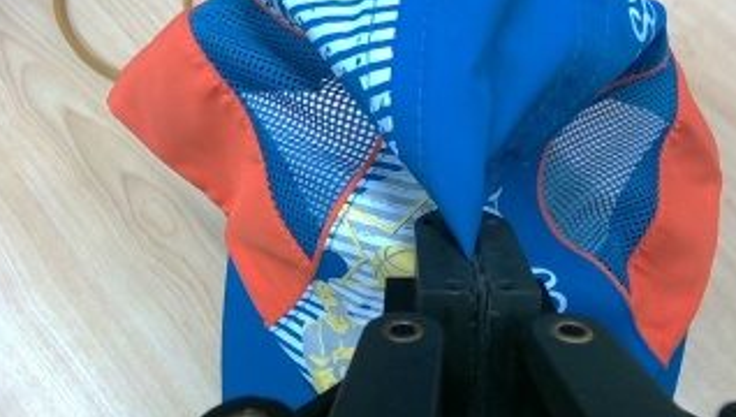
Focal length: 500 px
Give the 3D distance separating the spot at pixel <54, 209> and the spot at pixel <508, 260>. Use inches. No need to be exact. 11 in
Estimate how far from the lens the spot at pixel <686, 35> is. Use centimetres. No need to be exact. 27 cm
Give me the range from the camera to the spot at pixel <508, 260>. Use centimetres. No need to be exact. 9 cm
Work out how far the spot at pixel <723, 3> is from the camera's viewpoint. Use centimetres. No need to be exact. 28 cm
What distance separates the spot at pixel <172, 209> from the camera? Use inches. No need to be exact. 11 in
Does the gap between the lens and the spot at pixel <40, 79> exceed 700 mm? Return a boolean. false
